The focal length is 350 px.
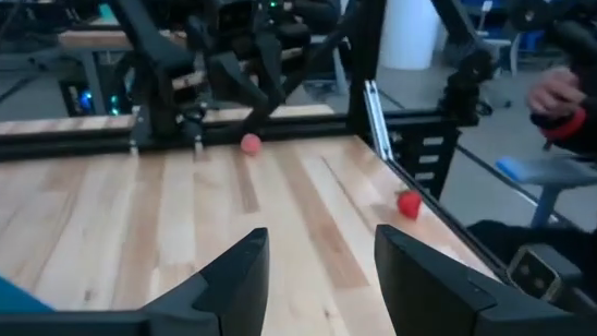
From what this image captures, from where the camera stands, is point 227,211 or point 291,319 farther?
point 227,211

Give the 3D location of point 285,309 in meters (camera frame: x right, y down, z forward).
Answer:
(-0.012, 0.140, 0.343)

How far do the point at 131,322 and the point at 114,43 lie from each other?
2063 millimetres

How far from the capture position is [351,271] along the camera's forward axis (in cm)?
39.5

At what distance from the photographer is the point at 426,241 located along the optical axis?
0.448 m

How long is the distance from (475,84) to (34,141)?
0.870 m

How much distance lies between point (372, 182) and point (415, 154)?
0.270m

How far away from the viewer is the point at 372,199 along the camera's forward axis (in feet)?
1.742

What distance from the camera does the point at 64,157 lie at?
59.4 centimetres

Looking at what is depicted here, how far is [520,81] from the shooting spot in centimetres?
473.3

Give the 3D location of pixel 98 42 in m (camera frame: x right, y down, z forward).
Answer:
(-0.998, -0.628, 1.739)

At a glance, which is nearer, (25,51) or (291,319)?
(291,319)

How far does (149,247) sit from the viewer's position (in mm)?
411

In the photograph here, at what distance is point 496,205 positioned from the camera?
228.4 cm

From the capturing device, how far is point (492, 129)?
3440mm

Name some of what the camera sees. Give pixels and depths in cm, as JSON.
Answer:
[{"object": "strawberry", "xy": [410, 203], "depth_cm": 48.7}, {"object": "pink ball", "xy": [252, 144], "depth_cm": 63.6}]

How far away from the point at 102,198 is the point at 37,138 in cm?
24.4
